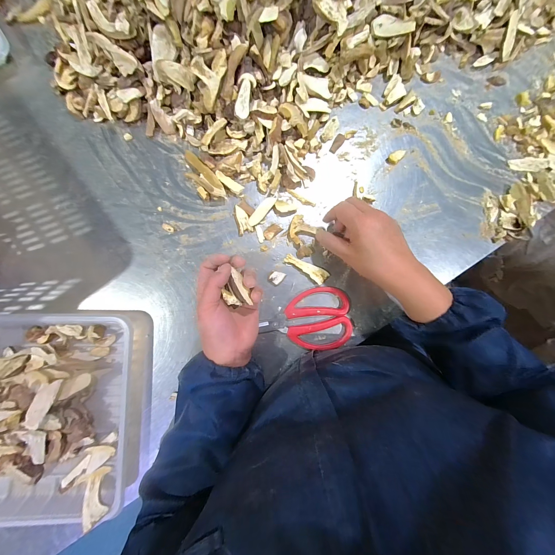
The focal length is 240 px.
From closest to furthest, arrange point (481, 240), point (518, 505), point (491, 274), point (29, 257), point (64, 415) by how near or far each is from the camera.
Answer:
1. point (518, 505)
2. point (64, 415)
3. point (29, 257)
4. point (481, 240)
5. point (491, 274)

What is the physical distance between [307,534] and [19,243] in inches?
19.42

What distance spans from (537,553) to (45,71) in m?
0.718

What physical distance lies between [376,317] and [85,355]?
0.432m

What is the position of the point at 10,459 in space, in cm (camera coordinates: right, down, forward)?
(-31.5, 21.5, 28.6)

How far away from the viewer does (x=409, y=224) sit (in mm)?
397

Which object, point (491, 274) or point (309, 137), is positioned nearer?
point (309, 137)

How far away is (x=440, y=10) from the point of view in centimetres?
37.7

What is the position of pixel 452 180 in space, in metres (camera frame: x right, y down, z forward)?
(0.296, -0.164, 0.410)

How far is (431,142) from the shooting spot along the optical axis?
0.410 meters

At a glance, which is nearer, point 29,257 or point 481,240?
point 29,257

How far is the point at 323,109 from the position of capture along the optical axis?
39.2 cm

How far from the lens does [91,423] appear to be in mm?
330

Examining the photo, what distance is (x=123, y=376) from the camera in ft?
1.069

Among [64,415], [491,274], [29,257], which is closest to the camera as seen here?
[64,415]

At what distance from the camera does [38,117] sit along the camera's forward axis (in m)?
0.374

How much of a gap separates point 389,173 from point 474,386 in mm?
323

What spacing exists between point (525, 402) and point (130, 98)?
0.614 m

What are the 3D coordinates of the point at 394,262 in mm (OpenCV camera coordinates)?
(142, -18, 295)

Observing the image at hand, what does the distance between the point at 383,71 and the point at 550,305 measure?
2.434 feet

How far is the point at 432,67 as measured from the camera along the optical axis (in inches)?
16.49

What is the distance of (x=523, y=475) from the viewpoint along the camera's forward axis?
0.456ft
